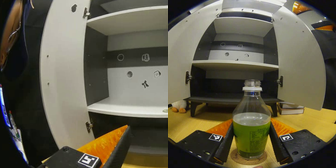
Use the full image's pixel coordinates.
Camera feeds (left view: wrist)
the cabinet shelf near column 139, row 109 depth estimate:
50 cm
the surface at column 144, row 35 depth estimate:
63 cm
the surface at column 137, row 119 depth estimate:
69 cm
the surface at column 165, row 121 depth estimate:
58 cm
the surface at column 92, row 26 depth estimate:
62 cm
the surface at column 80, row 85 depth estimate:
63 cm
